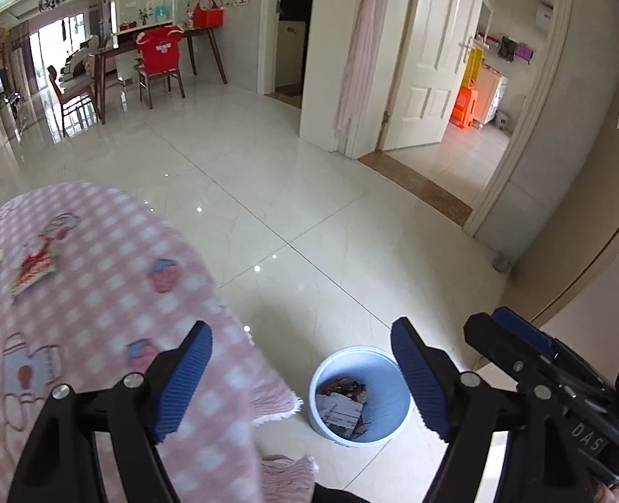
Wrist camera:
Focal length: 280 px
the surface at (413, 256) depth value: 3.9 feet
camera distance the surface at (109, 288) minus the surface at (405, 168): -5.1 feet
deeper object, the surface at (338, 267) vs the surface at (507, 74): The surface at (507, 74)
